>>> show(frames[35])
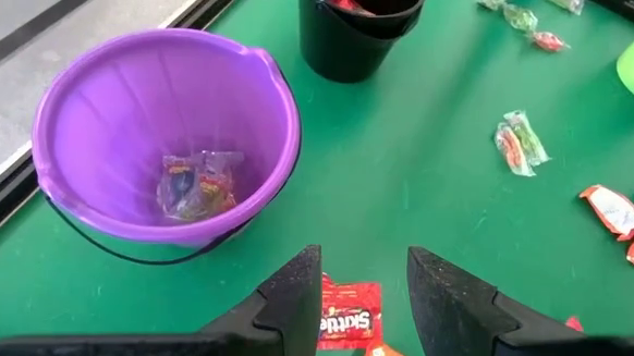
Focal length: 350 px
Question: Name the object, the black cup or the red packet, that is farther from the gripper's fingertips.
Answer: The black cup

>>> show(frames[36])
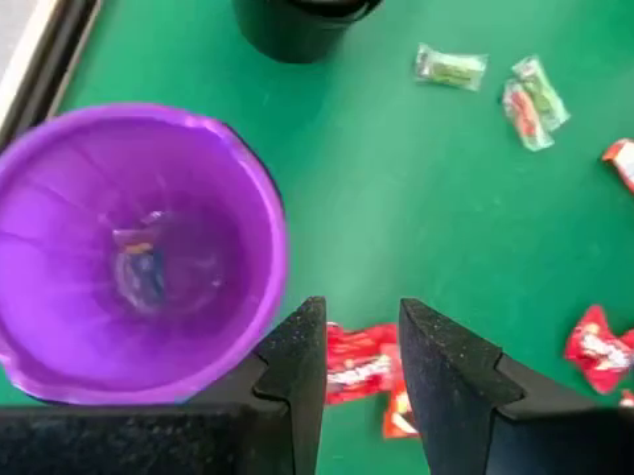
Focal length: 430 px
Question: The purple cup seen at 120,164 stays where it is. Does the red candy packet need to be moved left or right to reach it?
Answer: Left

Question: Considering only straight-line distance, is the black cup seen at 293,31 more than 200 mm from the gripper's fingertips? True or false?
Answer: True

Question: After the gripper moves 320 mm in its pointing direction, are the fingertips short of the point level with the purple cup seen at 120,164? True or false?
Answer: False

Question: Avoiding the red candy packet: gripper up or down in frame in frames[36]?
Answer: Up

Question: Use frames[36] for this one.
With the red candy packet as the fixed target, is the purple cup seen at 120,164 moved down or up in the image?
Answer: Down

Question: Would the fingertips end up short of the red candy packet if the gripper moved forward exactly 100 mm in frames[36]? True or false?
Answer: True

